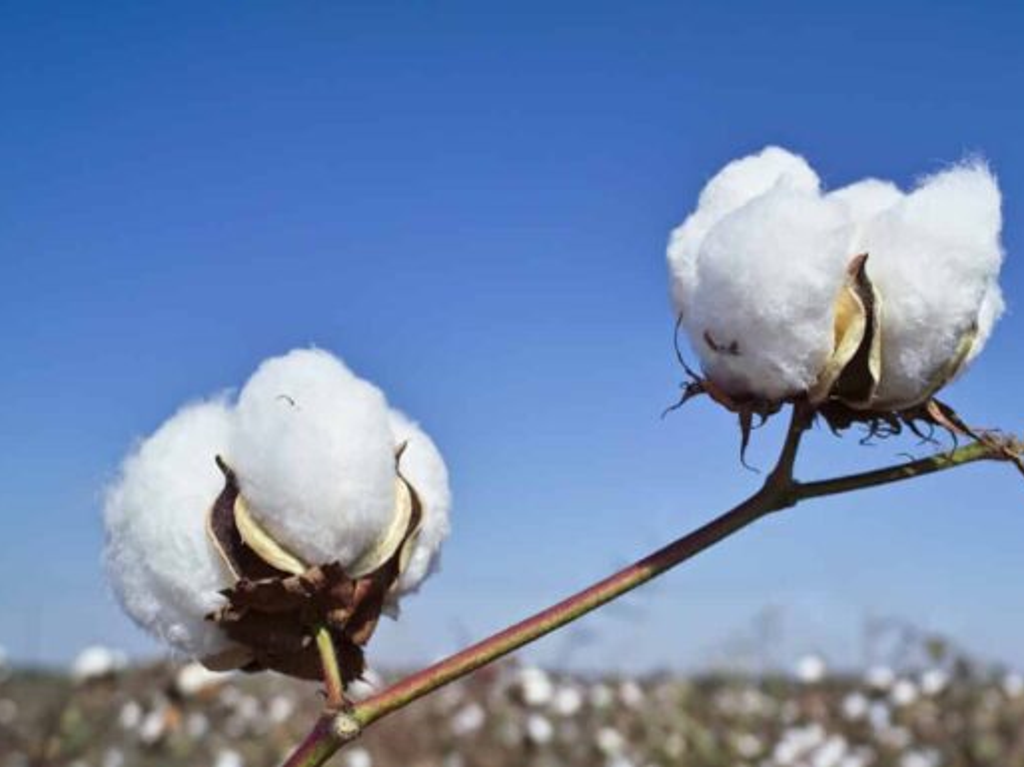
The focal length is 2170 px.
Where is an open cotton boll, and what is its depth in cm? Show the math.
Pixel: (170, 530)
Edges: (164, 642), (180, 410)
Size in pixels = sqrt((180 - 164)^2 + (642 - 410)^2) = 233 px
Real size ≈ 4.9 cm
Distance from the camera = focal length * real size / size in pixels = 2170 * 4.9 / 233 = 45.6 cm
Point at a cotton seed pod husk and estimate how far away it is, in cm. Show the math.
Pixel: (302, 590)
Edges: (208, 616), (406, 564)
Size in pixels = sqrt((406 - 208)^2 + (616 - 564)^2) = 205 px
Real size ≈ 4.2 cm
Distance from the camera = focal length * real size / size in pixels = 2170 * 4.2 / 205 = 44.5 cm
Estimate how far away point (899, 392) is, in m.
0.46
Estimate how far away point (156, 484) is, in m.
0.46
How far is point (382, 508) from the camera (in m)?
0.45
